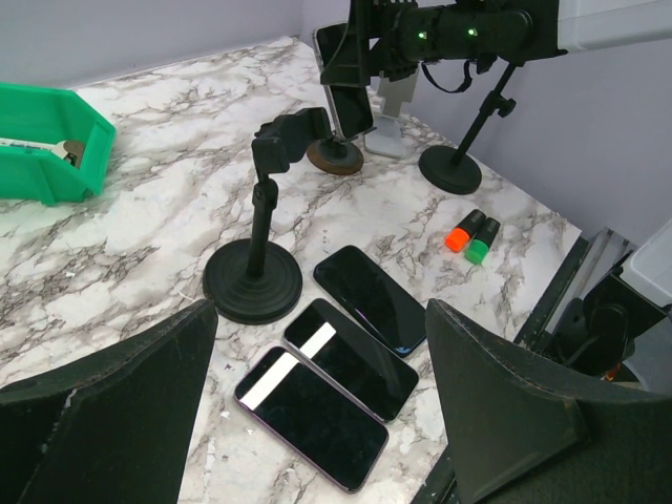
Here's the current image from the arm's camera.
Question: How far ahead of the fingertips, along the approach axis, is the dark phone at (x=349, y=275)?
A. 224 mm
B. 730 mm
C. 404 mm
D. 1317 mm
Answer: A

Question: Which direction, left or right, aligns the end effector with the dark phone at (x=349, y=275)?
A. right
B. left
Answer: A

